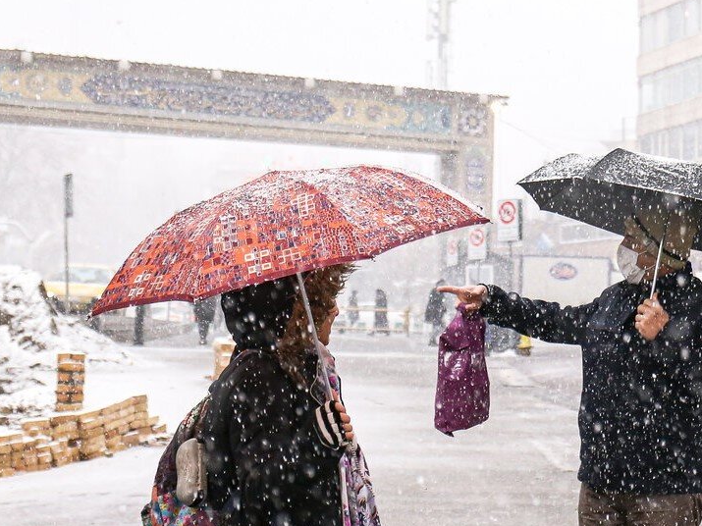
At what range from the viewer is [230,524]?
301cm

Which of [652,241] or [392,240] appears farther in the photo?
[652,241]

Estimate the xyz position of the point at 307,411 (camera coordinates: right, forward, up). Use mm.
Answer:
(-123, 3047, -423)

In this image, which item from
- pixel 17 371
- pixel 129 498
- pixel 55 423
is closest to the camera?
pixel 129 498

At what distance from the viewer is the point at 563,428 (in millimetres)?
11969

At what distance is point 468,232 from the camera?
2621cm

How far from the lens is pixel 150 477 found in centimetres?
867

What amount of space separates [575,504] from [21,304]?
37.6 ft

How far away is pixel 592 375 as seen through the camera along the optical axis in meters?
4.08

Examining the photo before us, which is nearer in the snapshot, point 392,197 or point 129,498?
point 392,197

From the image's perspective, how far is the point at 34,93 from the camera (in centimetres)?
2782

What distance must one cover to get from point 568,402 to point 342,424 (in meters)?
12.0

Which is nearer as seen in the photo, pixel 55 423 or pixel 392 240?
pixel 392 240

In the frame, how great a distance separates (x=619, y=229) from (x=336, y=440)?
2151 millimetres

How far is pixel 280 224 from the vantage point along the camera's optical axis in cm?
313

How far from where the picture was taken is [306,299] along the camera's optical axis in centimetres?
310

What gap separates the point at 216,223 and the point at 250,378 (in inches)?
19.0

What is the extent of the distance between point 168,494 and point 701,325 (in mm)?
1993

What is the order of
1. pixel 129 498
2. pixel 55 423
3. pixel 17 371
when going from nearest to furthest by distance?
pixel 129 498
pixel 55 423
pixel 17 371

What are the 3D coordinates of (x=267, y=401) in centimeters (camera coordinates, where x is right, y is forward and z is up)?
(-23, 299, -39)

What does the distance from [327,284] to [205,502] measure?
2.41ft

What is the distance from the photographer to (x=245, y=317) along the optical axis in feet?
10.2

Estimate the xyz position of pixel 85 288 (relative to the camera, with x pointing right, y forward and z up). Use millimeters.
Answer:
(-7488, 30335, -707)
